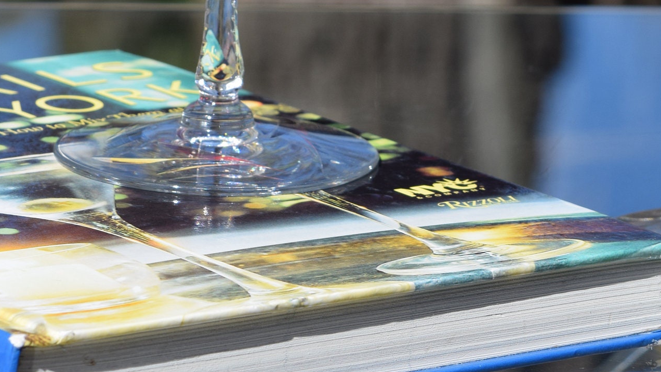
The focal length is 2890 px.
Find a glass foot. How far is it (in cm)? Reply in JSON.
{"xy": [220, 166], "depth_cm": 62.0}
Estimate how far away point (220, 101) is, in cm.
64.5
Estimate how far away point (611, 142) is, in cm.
72.4
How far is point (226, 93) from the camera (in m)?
0.64
